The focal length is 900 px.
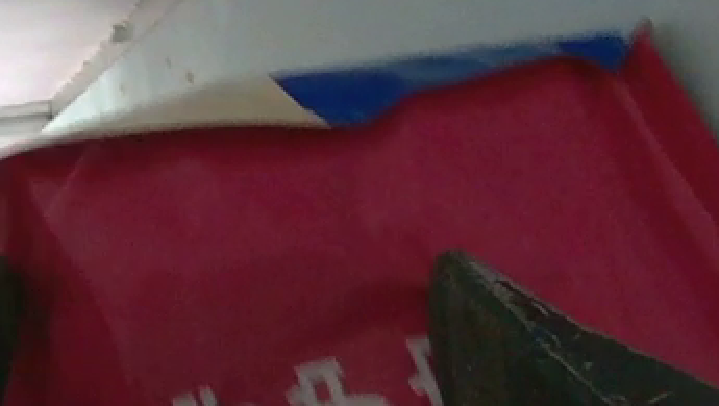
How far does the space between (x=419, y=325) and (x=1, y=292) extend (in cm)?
6.8

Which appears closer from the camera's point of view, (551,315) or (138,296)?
(551,315)

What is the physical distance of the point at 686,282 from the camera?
6.67 inches

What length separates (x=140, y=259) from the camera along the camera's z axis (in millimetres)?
148

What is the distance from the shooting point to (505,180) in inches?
6.67

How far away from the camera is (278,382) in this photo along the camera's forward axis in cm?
14.8

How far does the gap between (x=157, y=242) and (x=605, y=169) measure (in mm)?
84

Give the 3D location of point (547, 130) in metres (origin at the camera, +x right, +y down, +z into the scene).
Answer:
(0.034, -0.014, 0.174)

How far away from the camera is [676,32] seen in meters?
0.176

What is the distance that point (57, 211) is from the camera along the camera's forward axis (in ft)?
0.488

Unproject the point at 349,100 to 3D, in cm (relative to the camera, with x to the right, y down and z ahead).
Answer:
(-0.2, -1.9, 16.6)

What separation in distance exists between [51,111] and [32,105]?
0.100 feet

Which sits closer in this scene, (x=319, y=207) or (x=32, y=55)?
(x=319, y=207)

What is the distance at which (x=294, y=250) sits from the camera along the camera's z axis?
0.503 ft

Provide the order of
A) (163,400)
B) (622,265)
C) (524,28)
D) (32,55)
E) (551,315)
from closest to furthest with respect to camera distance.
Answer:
(551,315)
(163,400)
(622,265)
(524,28)
(32,55)

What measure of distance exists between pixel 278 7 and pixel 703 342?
21.8 cm

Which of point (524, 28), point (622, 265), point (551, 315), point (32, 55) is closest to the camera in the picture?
point (551, 315)

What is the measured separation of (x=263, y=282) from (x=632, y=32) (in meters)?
0.089

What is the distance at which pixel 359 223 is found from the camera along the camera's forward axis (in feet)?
0.520

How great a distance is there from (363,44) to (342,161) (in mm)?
125

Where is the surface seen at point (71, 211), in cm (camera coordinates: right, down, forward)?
(-4.9, 0.1, 14.9)

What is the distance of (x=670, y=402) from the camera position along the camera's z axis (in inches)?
3.48

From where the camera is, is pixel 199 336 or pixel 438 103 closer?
pixel 199 336
